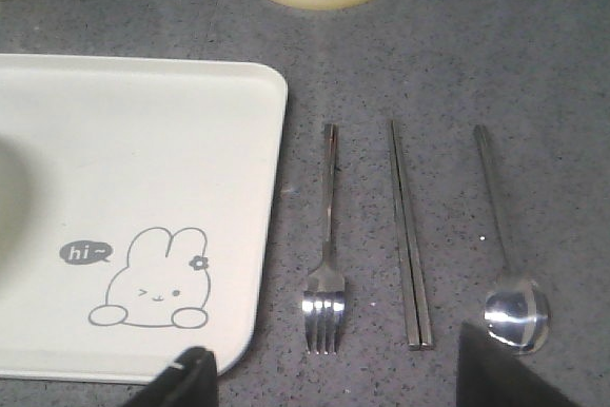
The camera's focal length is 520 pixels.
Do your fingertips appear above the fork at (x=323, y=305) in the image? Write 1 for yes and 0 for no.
0.

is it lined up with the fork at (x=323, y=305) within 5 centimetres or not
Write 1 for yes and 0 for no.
0

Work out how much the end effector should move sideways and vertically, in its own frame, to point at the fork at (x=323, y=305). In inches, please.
The alignment correction needed for the fork at (x=323, y=305) in the gripper frame is 0.3 inches to the left and 2.9 inches down.

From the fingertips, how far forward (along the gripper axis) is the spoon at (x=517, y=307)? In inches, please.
Counting only the direction the gripper points, the spoon at (x=517, y=307) is ahead of the jaw tips by 6.8 inches.

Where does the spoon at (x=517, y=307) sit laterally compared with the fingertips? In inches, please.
Lining my fingers up with the spoon at (x=517, y=307) takes a sideways move of 4.1 inches to the right.

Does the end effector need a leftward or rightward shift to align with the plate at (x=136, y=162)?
The plate at (x=136, y=162) is positioned to the gripper's left.

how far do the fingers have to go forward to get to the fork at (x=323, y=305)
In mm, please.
For the fingertips to be even with the fork at (x=323, y=305), the arm must advance 173 millimetres.

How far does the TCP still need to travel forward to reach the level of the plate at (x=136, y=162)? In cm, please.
For the fingertips to be even with the plate at (x=136, y=162), the arm must advance 26.4 centimetres.

